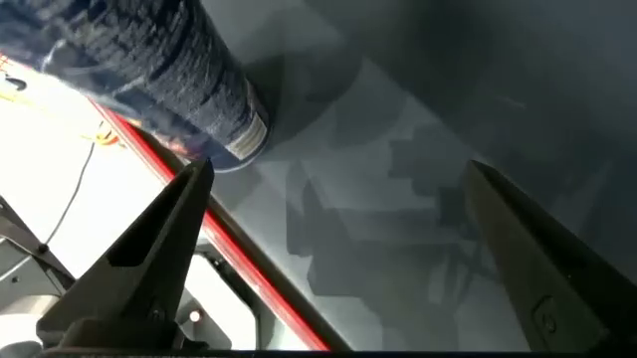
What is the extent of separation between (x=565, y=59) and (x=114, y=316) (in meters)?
0.292

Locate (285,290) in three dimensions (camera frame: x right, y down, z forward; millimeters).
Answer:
(-21, 73, 213)

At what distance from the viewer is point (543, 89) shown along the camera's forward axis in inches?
8.87

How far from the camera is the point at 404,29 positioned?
24.2cm

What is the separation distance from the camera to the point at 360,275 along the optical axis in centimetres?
21.1

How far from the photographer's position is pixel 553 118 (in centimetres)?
22.1

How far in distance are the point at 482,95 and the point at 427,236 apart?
0.107 metres

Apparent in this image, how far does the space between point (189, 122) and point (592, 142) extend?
9.97 inches

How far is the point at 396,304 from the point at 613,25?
0.248 metres

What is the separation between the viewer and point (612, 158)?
21.4 cm

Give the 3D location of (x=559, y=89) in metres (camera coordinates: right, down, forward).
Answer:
(0.169, -0.063, 0.224)

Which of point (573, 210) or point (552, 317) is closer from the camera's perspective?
point (552, 317)

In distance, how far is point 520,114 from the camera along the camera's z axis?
22.4cm

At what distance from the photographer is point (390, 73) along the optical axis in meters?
0.236

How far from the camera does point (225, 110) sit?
0.163 metres

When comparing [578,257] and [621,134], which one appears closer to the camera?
[578,257]

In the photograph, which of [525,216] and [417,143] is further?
[417,143]

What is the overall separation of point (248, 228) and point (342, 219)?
0.211 feet

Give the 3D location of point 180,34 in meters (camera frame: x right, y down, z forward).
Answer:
(-0.049, -0.052, 0.116)

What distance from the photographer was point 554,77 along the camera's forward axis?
22.6 centimetres

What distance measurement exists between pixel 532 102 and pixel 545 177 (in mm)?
53
